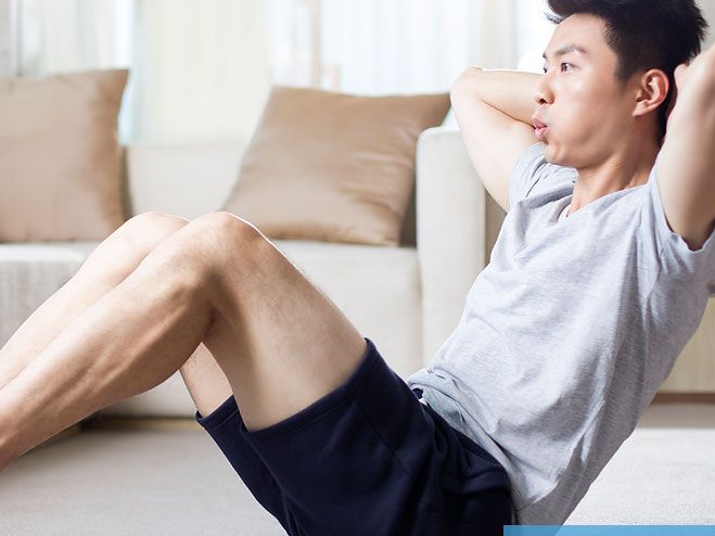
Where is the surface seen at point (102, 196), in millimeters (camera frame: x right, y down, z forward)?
(-747, -209, 3550)

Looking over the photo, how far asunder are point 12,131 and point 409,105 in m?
1.17

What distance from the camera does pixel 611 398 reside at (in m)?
1.41

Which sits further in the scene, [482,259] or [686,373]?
[686,373]

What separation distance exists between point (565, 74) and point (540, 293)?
28 centimetres

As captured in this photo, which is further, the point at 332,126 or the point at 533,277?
the point at 332,126

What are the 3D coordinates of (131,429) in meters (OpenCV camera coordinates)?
(-0.57, 0.41, 3.07)

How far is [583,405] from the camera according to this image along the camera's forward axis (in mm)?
1407

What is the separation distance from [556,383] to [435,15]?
360 cm

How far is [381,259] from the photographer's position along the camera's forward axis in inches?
120

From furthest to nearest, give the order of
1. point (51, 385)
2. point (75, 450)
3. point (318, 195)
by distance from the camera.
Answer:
point (318, 195)
point (75, 450)
point (51, 385)

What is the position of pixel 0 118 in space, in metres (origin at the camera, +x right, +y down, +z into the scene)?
(-1.05, -0.44, 3.56)

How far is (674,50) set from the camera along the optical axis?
4.99 feet

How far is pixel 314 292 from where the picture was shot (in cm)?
142

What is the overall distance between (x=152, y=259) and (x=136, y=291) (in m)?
0.04

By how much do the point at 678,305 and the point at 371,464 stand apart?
1.27ft

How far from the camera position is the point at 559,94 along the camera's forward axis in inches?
59.6

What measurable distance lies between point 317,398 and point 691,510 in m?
0.93

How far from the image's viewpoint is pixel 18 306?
2.61 metres

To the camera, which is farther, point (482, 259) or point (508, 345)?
point (482, 259)

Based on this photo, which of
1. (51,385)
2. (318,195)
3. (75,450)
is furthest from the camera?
(318,195)

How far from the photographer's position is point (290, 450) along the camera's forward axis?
138 centimetres

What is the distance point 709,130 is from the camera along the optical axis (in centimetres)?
127
